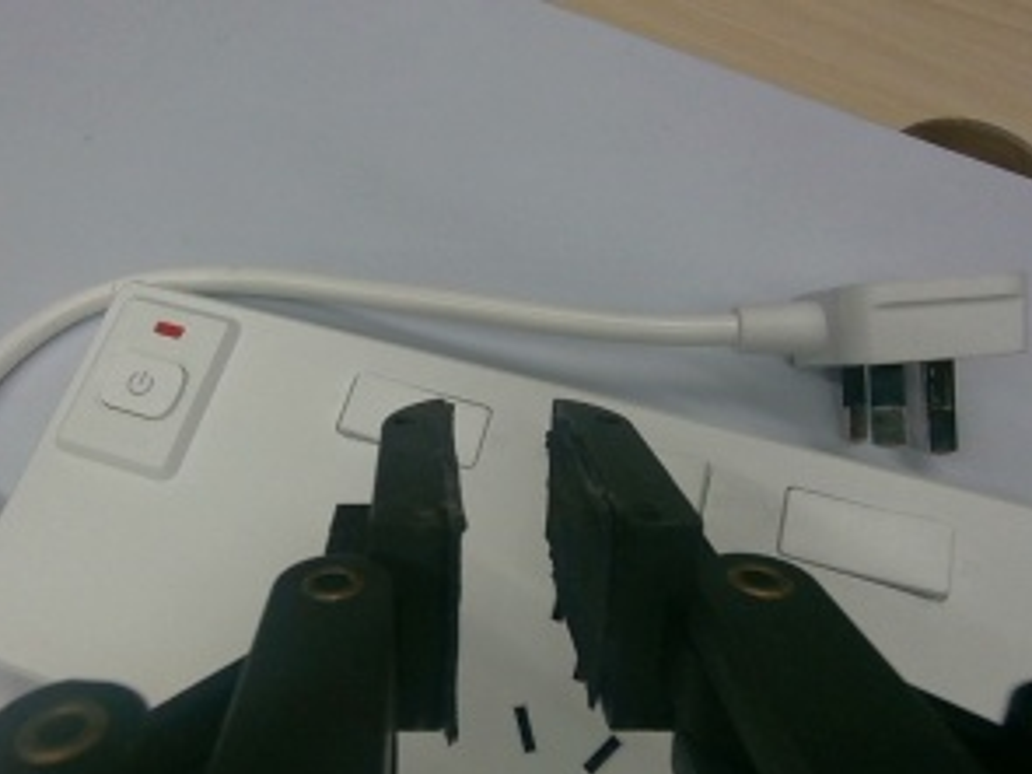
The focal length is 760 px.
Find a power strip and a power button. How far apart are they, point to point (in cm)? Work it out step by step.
Power strip: at (204, 453), depth ≈ 15.7 cm
Power button: at (141, 379), depth ≈ 16.3 cm
Difference in the image plane ≈ 2.2 cm
Depth difference = 16.3 − 15.7 = 0.6 cm
Total distance = √(difference in the image plane² + depth difference²) = √(2.2² + 0.6²) = 2.3 cm
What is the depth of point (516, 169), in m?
0.210
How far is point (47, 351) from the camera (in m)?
0.199
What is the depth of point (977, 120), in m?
0.230
